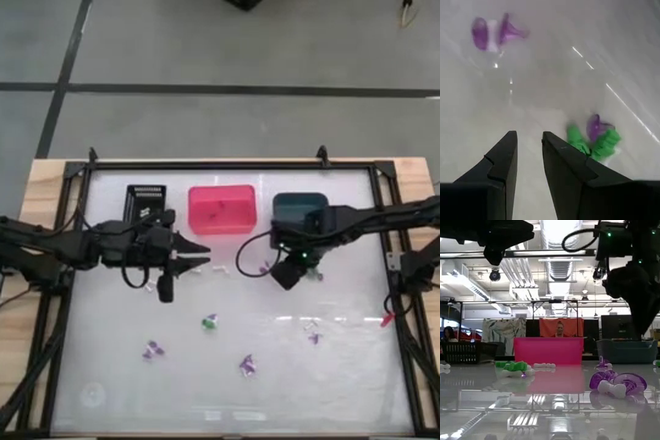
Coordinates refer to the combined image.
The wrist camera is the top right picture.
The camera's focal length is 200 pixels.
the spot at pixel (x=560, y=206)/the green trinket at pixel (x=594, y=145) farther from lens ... the green trinket at pixel (x=594, y=145)
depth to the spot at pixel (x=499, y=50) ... 157mm
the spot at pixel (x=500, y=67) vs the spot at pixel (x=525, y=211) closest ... the spot at pixel (x=500, y=67)
